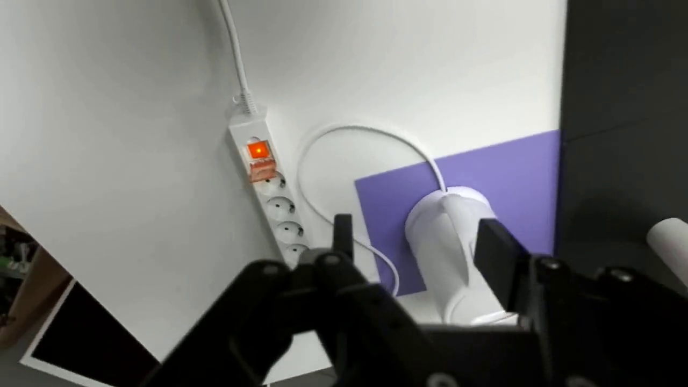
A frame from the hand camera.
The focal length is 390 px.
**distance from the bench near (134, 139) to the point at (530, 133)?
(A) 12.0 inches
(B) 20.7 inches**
(B) 20.7 inches

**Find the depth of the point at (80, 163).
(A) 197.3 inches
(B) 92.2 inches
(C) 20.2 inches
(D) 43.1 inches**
(C) 20.2 inches

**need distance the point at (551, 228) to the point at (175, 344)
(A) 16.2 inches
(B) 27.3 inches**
(B) 27.3 inches

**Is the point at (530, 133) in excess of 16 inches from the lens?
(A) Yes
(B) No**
(A) Yes

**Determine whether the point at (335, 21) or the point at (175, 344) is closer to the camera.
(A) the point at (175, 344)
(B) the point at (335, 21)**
(B) the point at (335, 21)

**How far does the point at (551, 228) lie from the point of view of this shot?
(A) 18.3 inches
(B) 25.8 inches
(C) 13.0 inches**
(B) 25.8 inches

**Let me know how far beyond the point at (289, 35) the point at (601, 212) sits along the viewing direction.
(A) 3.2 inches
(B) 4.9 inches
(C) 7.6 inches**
(C) 7.6 inches

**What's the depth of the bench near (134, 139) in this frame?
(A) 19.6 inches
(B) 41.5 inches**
(A) 19.6 inches

